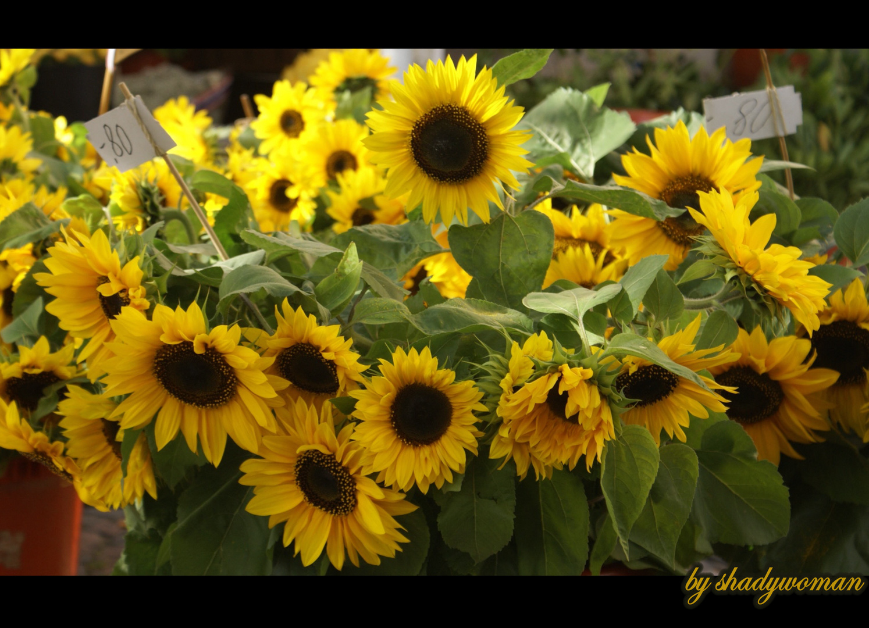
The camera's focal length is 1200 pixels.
- Give the range difference of the wooden stake at (777, 119) relative to the bright yellow flower head at (448, 139). Use centimetres.
- 24.6 cm behind.
- The white price tag at (754, 114) or the sunflower at (190, 381): which one is farther away from the camera?
- The white price tag is further.
- So how far away from us is the green leaf at (220, 525) in this picture (centimetres)?
- It's about 97.9 cm away.
- Give the depth of the thin wooden stick at (200, 216) relative to the camera. Use centimetres.
- That's 104.2 cm.
